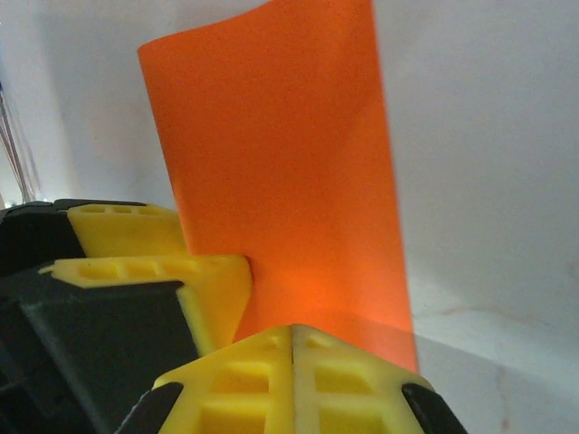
The camera depth at pixel 496,81 is 7.6cm.
Looking through the camera, pixel 140,334 is about 9.9cm away.
The 3D distance between pixel 190,383 and pixel 496,81 comes to 8.7cm.
Measured from the camera, pixel 509,277 is 8.6cm away.
Between pixel 190,383 and pixel 410,26, the one more in the foreground is pixel 190,383.
